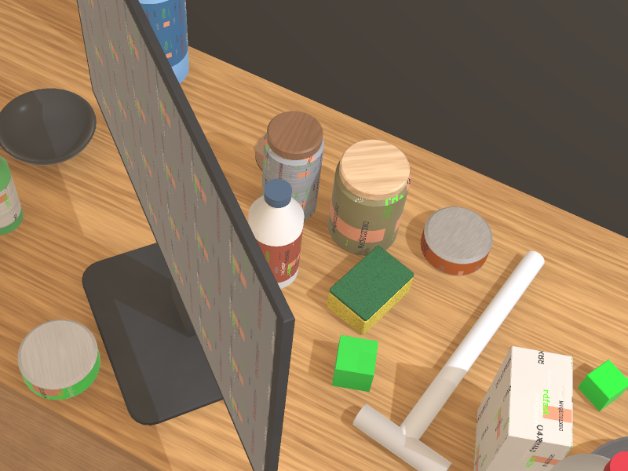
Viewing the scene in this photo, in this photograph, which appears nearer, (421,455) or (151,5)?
(421,455)

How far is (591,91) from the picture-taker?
1429 millimetres

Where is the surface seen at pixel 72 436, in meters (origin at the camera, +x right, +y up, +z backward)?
(-0.429, -0.356, -1.664)

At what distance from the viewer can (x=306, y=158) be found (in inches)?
42.07

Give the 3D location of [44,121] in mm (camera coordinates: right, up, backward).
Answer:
(-356, 151, -1234)

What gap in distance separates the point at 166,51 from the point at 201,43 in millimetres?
571

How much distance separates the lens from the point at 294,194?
111.5cm

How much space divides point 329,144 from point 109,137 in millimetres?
291

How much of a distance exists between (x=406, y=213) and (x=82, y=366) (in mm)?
447

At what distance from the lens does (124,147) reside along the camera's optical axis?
100.1cm

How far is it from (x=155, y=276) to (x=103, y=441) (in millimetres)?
202

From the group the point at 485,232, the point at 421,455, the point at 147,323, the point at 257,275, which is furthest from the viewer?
the point at 485,232

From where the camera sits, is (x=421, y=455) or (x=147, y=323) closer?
(x=421, y=455)

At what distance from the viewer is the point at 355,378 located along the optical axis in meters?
1.03

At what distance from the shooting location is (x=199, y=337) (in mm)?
917

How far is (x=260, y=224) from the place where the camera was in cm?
102.8

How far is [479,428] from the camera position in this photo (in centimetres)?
101.9

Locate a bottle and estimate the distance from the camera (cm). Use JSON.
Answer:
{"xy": [279, 229], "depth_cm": 102.5}
